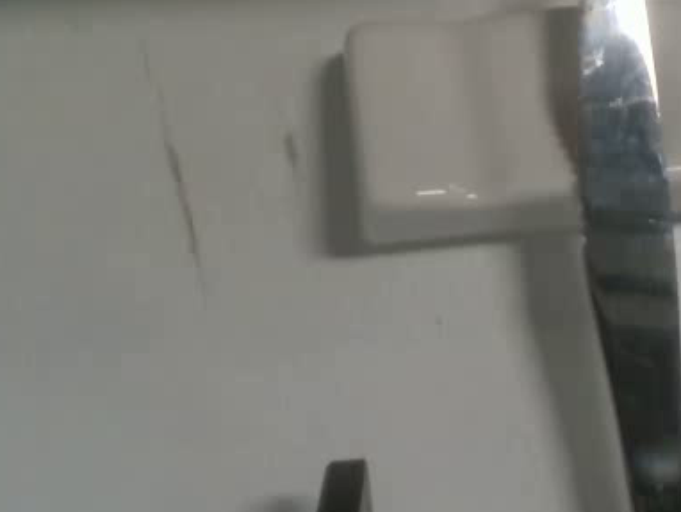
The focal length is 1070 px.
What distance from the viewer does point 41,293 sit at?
0.21 m

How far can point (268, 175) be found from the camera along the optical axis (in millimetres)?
213

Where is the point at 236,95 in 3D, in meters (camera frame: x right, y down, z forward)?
(-0.021, -0.032, 0.217)

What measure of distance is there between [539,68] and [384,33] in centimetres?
3.0

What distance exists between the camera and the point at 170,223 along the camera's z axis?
0.689 ft

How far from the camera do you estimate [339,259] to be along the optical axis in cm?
20.9

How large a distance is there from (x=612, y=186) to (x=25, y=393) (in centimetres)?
11.4

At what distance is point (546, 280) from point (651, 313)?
0.02 meters

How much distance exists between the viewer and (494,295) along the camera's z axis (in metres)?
0.21

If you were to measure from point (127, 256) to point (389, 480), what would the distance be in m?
0.07

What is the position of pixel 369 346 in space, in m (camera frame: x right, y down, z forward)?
(0.006, 0.017, 0.205)

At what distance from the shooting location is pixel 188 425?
20.1 centimetres

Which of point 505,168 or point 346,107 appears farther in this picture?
point 346,107

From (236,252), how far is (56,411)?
0.04 m

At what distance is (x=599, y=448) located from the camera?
0.659ft

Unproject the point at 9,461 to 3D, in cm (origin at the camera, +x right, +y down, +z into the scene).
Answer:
(-5.9, 3.7, 19.9)

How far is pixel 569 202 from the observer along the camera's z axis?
0.20 m

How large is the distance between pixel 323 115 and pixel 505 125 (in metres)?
0.04

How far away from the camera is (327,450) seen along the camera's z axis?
0.20 metres
